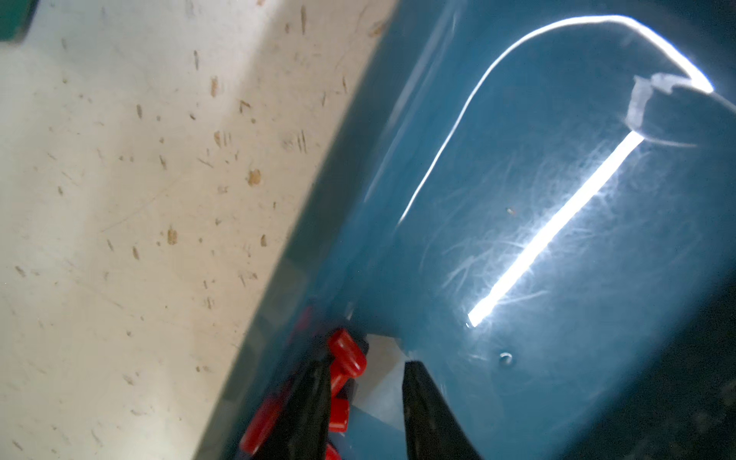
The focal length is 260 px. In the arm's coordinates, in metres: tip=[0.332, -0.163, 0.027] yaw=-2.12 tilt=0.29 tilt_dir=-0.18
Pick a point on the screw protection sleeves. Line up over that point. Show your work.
Screw protection sleeves: at (347, 356)
Going straight down, the gripper lands at: (368, 357)
Gap right in the image ≈ -0.008 m
Gap up in the image ≈ 0.002 m
Image right, in the arm's axes = (cos(yaw), sin(yaw)) = (cos(-2.12), sin(-2.12)) = (-0.522, -0.853)
Image up, in the arm's axes = (-sin(yaw), cos(yaw)) = (0.853, -0.522)
Move = gap right × image right + gap up × image up = -0.008 × (-0.522, -0.853) + 0.002 × (0.853, -0.522) = (0.006, 0.006) m
Goal = tip + move = (0.332, -0.163) + (0.006, 0.006) = (0.338, -0.157) m
Distance to move = √(0.006² + 0.006²) = 0.008 m
Lined up to begin with (within 0.02 m)? 0.008 < 0.02, so yes
